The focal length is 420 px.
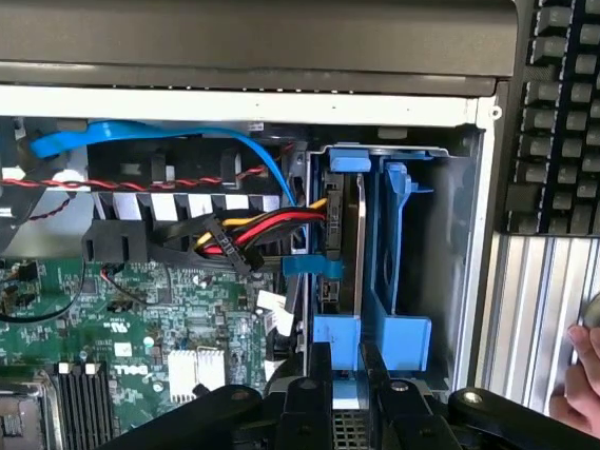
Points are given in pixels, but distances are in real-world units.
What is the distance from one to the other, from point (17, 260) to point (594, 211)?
1.459 ft

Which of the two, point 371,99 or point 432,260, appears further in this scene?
point 432,260

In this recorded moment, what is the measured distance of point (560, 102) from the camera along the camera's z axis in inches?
11.48

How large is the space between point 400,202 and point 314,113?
6.6 cm

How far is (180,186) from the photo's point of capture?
228 millimetres

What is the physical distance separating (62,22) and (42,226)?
0.230 metres

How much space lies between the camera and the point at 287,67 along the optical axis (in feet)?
0.500

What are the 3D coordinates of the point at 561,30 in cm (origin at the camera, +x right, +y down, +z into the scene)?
(18.1, -13.5, 28.2)

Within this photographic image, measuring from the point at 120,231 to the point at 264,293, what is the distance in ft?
0.309

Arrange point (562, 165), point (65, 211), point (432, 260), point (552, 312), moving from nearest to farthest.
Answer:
point (432, 260)
point (562, 165)
point (65, 211)
point (552, 312)

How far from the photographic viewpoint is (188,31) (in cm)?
15.1

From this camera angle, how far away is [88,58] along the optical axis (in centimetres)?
15.2

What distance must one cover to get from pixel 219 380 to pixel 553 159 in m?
0.309

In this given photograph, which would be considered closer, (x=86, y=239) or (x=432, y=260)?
(x=432, y=260)

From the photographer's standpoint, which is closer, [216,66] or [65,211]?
[216,66]

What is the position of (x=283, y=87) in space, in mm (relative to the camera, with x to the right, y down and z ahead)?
(-6, -51, 155)

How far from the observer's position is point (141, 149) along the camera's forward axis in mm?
226

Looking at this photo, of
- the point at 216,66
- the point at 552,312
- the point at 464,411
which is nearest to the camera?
the point at 464,411

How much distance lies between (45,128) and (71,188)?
0.030 m

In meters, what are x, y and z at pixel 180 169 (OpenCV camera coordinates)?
(-0.064, -0.030, 0.227)

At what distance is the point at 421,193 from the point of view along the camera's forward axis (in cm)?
23.1

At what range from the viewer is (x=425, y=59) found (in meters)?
0.152

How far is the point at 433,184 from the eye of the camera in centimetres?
21.5
